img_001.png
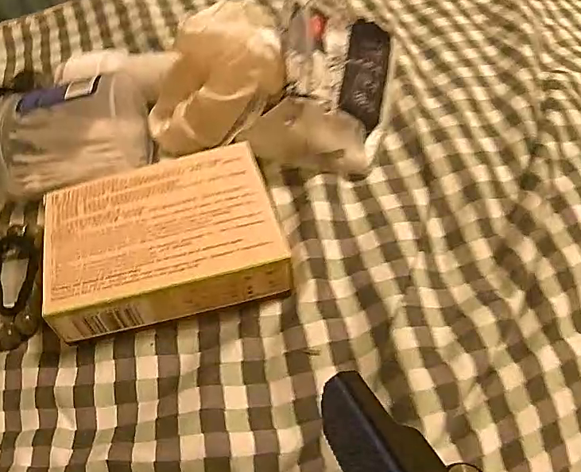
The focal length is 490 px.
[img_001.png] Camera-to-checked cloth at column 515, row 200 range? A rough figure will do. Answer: 24 cm
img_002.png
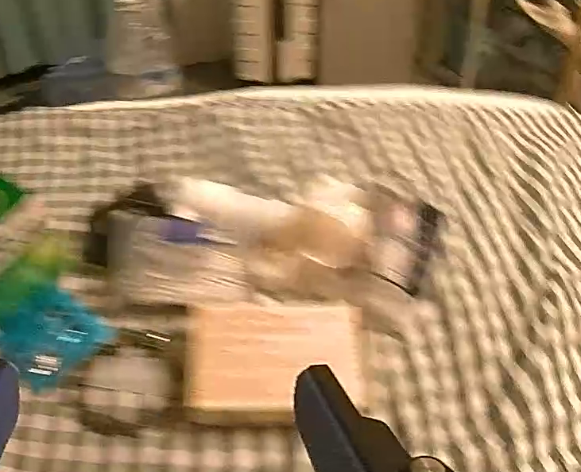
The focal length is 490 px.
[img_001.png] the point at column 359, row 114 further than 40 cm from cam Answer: nope
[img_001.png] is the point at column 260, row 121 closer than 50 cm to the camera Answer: yep
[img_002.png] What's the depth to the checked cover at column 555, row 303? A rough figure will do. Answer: 36 cm
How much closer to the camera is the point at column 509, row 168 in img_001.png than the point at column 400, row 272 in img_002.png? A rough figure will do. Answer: 8 cm
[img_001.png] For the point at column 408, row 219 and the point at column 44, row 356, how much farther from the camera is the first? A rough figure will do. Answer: 4 cm
